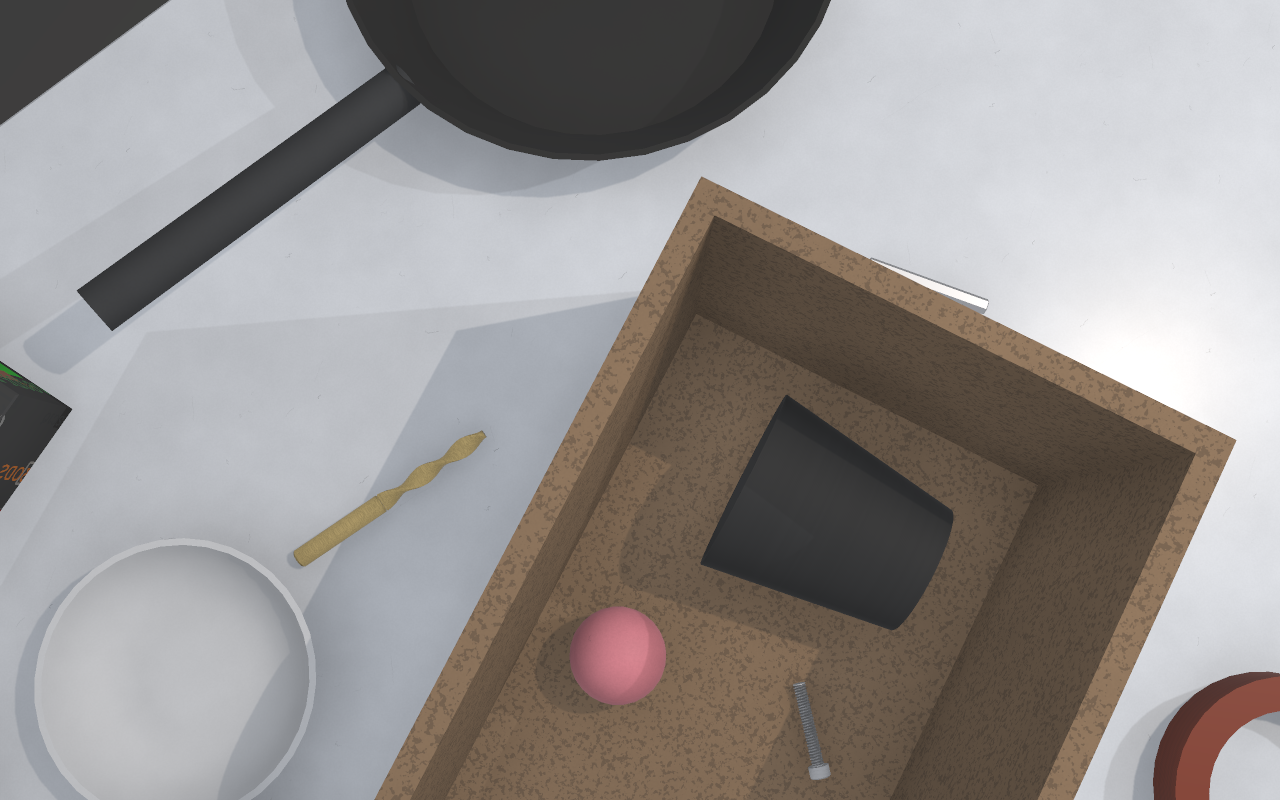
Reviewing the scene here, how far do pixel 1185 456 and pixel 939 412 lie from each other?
0.426ft

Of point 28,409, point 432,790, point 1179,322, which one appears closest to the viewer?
point 432,790

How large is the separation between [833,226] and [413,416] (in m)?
0.222

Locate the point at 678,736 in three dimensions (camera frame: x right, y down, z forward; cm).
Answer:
(1.8, 15.4, 56.0)

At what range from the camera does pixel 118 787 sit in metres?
0.543

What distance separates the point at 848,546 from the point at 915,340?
97mm

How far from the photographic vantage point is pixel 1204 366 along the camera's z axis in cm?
58.4

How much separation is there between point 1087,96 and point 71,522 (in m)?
0.530

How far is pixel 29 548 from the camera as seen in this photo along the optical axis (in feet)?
1.891

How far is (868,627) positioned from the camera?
566 mm

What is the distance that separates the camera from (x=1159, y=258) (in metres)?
0.591

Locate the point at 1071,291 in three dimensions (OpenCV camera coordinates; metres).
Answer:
(0.207, -0.052, 0.589)

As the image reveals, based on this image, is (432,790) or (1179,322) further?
(1179,322)

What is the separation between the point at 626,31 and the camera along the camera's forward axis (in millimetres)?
604

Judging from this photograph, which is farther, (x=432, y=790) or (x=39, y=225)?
(x=39, y=225)

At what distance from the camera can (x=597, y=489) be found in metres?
0.525

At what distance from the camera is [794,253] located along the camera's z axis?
41.8 centimetres
